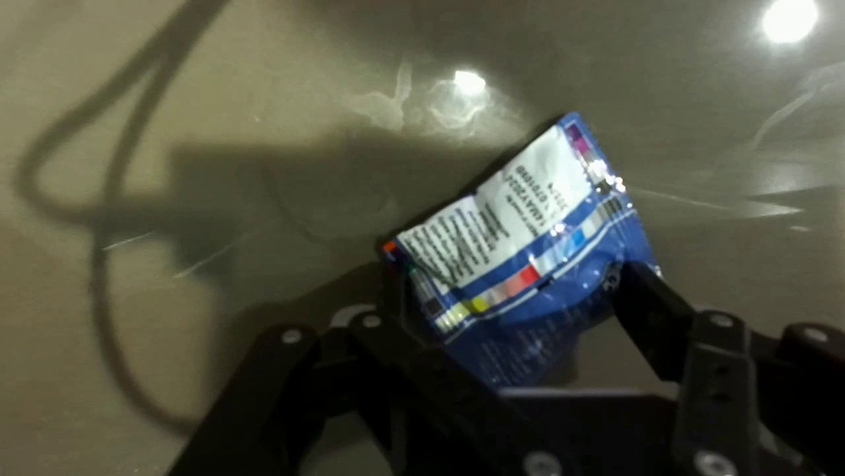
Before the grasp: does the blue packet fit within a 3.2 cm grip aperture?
No.
